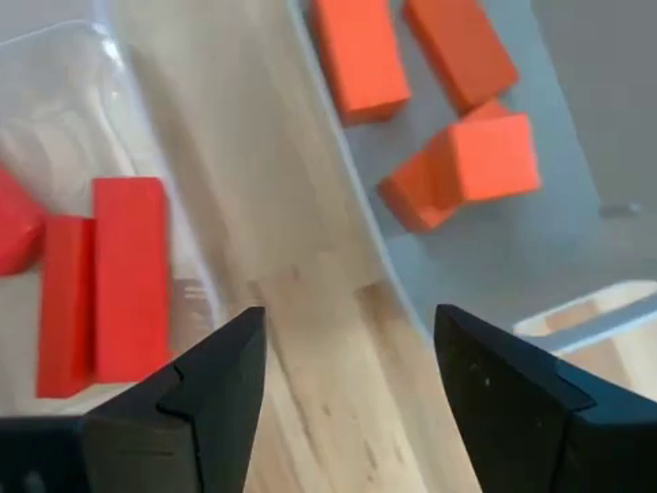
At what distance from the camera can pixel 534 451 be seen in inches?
2.64

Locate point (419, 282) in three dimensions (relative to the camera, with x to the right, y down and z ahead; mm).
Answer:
(45, 18, 223)

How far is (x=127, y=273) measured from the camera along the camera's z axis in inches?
7.44

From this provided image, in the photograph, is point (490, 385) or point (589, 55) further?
point (589, 55)

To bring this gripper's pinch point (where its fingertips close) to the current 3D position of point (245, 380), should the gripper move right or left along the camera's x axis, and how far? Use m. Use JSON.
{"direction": "left", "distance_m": 0.022}

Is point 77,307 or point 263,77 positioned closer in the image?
point 77,307

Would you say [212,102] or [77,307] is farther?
[212,102]

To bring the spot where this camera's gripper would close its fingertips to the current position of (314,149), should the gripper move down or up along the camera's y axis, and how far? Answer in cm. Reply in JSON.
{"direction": "up", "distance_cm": 6.7}

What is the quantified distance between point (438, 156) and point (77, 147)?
0.166 meters

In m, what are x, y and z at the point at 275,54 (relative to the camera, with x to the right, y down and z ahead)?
(-0.026, -0.095, 0.219)

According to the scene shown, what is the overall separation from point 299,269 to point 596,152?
160 millimetres

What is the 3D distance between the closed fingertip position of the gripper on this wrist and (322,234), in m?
0.113

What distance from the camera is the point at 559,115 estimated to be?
9.11 inches

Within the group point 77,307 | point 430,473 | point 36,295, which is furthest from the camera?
point 430,473

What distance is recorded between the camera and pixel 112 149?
20.8 centimetres

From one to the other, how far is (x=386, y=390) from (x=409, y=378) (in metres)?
0.013

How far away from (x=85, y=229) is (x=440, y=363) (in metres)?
0.157

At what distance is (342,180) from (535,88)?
0.111m

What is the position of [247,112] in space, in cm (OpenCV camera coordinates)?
(-4.0, -6.6, 21.6)

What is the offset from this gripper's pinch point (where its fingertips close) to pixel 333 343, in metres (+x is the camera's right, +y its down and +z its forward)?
(-0.005, 0.029, 0.109)

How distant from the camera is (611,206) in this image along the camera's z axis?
0.225 meters

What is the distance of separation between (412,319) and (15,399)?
0.187 m

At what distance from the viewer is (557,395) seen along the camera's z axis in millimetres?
64

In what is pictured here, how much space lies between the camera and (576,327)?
157 millimetres

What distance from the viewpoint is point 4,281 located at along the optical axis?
0.657 ft

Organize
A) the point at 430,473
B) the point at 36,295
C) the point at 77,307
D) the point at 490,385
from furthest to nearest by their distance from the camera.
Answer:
the point at 430,473
the point at 36,295
the point at 77,307
the point at 490,385

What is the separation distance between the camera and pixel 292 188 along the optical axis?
21.8 centimetres
